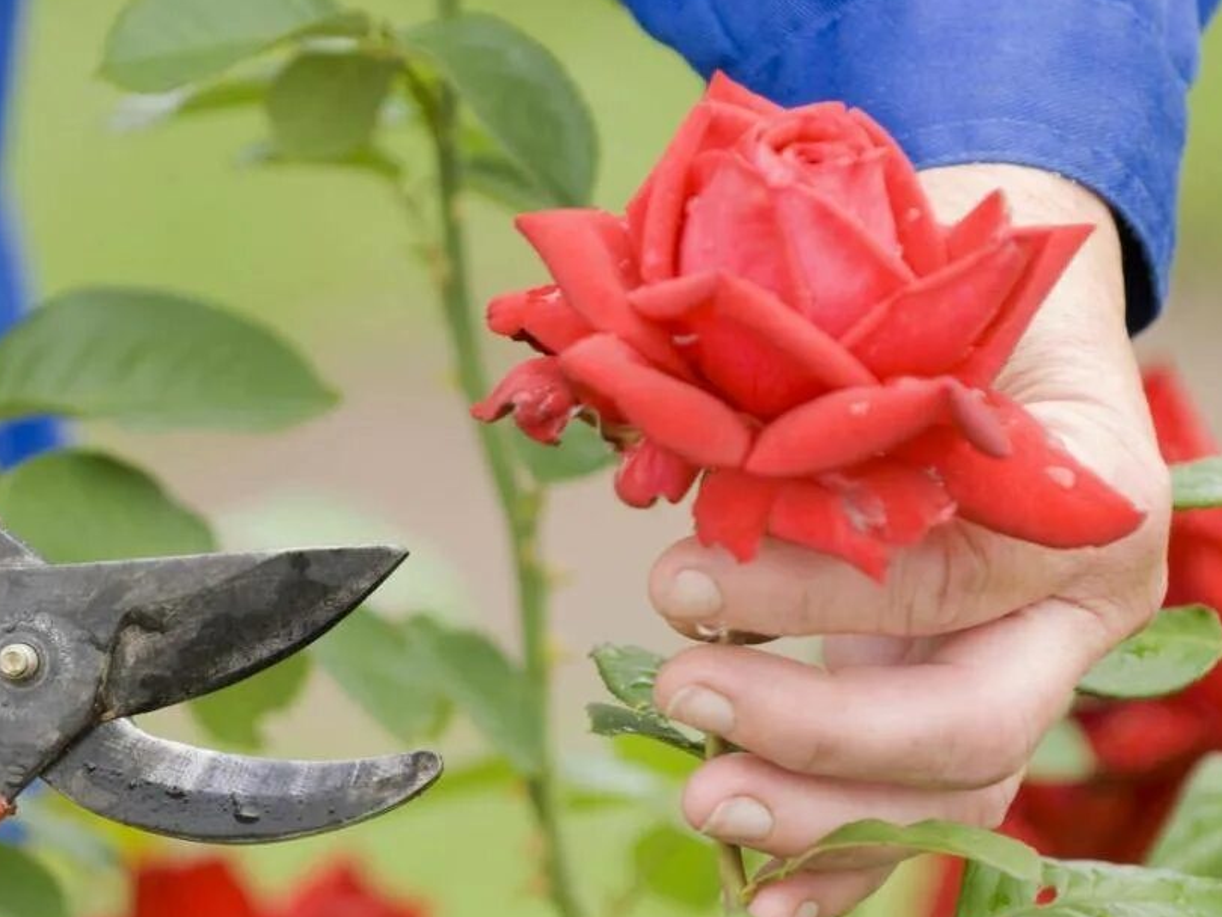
Prompt: I need to know which is nearer the camera, the curved blade seen at 228,786 or the red rose seen at 798,340. Reply in plain English.
Response: Of the curved blade seen at 228,786 and the red rose seen at 798,340, the lower depth value goes to the red rose.

Prompt: I need to know which is nearer the camera, the point at 835,516 or the point at 135,335. Reply in plain English.
Response: Of the point at 835,516 and the point at 135,335, the lower depth value goes to the point at 835,516.

Prompt: The curved blade seen at 228,786 is how far from the red rose seen at 798,340? Reply in plain English.
Response: As the crow flies, the red rose seen at 798,340 to the curved blade seen at 228,786 is 13.7cm.

Prompt: Is the point at 1071,635 nearer than 80cm to the camera or not?
Response: yep

Prompt: the camera and the point at 795,448 more than 79cm apart?
Response: nope

Prompt: what is distance between the point at 135,335 and the point at 1071,635
Reply in plain English.
Response: A string stretched from the point at 135,335 to the point at 1071,635 would measure 21.6cm.

